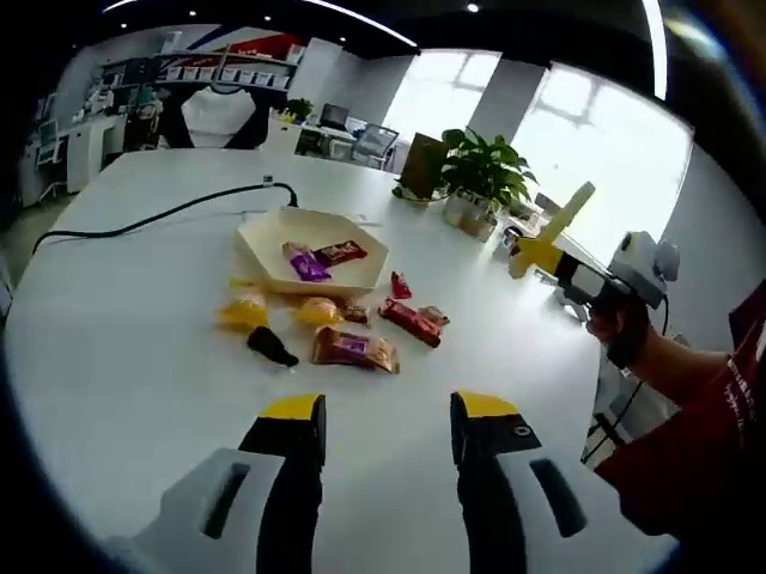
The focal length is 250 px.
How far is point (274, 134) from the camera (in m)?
2.021
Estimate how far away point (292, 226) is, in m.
0.374
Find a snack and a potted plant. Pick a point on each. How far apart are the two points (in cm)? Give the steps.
Snack: at (336, 347), depth ≈ 21.8 cm
Potted plant: at (485, 176), depth ≈ 73.9 cm
Difference across the image ≈ 54.9 cm
Depth difference = 73.9 - 21.8 = 52.1 cm
Distance = √(difference across the image² + depth difference²) = √(54.9² + 52.1²) = 75.7 cm
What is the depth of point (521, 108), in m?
1.873
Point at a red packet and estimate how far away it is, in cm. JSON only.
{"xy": [400, 289], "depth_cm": 35.1}
